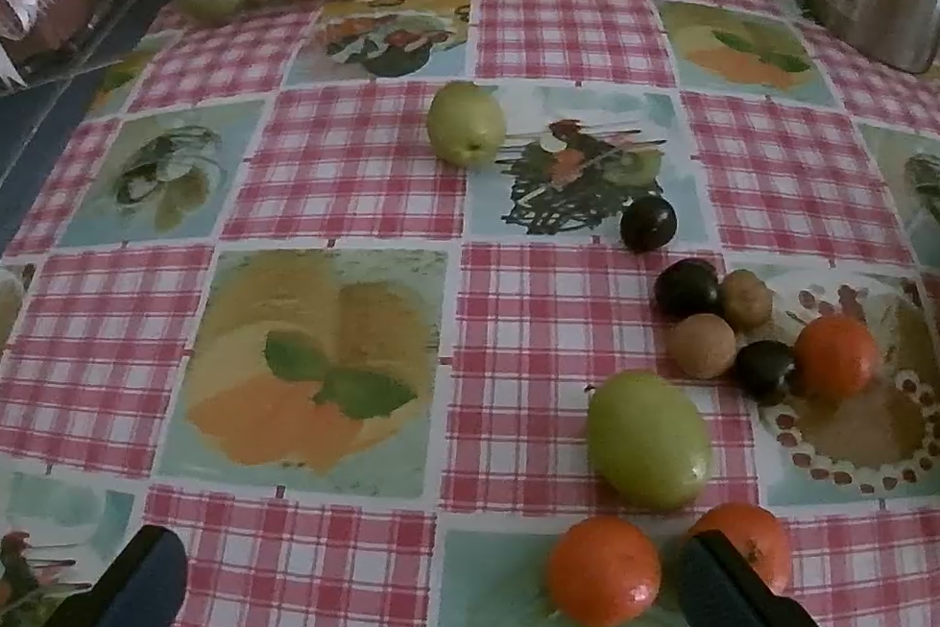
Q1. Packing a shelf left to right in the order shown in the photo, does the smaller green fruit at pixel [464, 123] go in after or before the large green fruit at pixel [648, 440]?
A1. Before

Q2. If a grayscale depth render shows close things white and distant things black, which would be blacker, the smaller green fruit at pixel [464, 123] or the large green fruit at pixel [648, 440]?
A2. The smaller green fruit

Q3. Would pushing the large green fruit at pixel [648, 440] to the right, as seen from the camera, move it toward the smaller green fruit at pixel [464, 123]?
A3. No

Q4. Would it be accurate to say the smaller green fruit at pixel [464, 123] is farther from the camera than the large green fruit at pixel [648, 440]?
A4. Yes

